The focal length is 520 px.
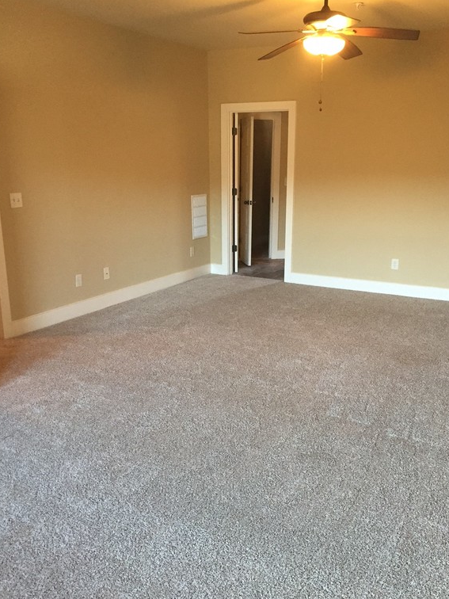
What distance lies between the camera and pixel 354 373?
379cm

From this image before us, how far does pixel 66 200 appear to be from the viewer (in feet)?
16.2

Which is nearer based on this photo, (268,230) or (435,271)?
(435,271)

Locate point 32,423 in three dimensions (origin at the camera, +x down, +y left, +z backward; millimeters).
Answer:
(734, 1138, -3088)

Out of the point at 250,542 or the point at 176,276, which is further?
the point at 176,276

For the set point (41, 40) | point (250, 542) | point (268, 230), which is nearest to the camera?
point (250, 542)

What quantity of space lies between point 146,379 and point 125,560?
69.0 inches

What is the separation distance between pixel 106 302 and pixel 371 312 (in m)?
2.76

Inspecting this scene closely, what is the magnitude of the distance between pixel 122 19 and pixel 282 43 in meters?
1.84

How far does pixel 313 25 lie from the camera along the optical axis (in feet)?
12.1

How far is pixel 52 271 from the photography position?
4910 millimetres

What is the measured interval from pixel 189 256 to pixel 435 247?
2.95 meters

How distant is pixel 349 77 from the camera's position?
5.75 metres

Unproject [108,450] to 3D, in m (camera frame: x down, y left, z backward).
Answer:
(0.81, 0.63, -2.79)

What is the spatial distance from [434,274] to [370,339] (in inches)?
68.8

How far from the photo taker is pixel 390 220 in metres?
5.86

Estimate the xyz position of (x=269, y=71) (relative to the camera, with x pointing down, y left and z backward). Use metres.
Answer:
(-2.65, -0.53, -6.16)

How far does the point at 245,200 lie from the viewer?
7.38 m

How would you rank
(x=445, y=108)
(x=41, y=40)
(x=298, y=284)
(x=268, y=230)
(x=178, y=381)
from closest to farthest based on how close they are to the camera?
(x=178, y=381) < (x=41, y=40) < (x=445, y=108) < (x=298, y=284) < (x=268, y=230)

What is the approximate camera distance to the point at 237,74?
20.8ft

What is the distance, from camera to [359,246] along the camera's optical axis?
609 cm

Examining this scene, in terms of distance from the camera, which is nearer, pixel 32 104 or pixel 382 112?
pixel 32 104

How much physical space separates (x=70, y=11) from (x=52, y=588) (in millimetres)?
4525
